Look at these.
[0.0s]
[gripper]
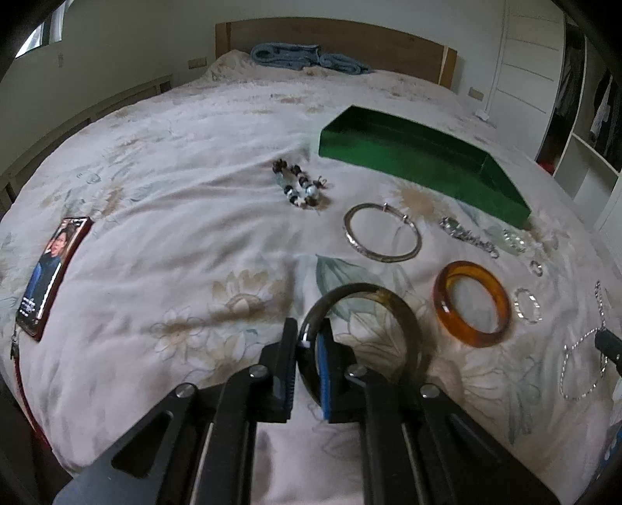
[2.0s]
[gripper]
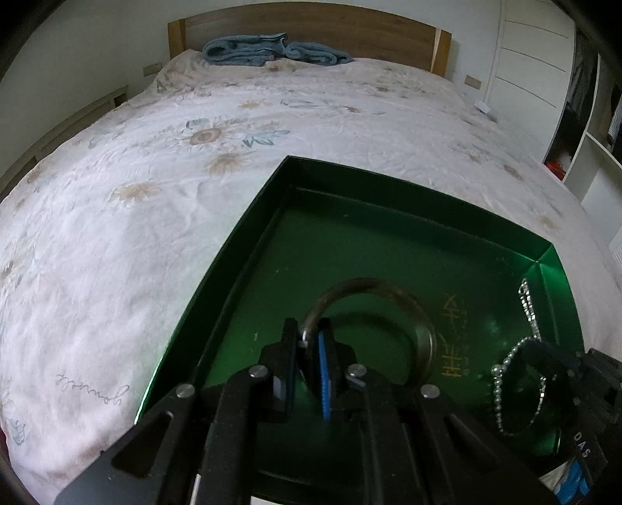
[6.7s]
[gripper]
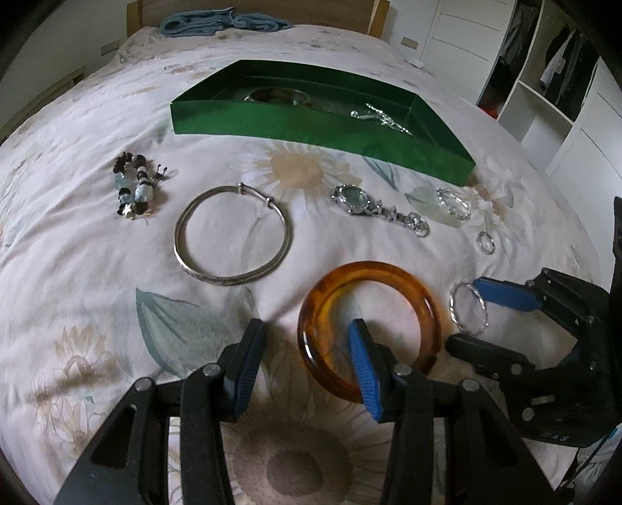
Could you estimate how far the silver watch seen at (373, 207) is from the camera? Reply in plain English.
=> It's 15.9 cm away.
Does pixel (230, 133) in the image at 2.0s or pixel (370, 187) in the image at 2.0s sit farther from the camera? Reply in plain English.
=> I think pixel (230, 133) in the image at 2.0s.
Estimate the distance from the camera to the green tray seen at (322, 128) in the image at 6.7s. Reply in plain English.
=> The green tray seen at (322, 128) in the image at 6.7s sits about 17.6 cm away.
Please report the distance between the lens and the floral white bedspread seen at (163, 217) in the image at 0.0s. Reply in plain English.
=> Depth: 18.9 cm.
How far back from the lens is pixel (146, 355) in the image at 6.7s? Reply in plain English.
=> About 9.0 cm from the camera.
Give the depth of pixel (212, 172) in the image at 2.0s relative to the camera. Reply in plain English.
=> Its depth is about 22.9 cm.
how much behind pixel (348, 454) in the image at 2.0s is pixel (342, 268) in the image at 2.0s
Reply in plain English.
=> My estimate is 7.4 cm.
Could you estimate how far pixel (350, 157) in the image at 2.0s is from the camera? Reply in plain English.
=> 25.9 cm, roughly.
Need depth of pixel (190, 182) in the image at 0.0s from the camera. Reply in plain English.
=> About 22.5 cm.
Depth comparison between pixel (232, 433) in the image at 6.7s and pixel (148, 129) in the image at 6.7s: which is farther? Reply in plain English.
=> I think pixel (148, 129) in the image at 6.7s.
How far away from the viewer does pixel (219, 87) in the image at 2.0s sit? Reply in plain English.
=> Its depth is about 62.1 cm.
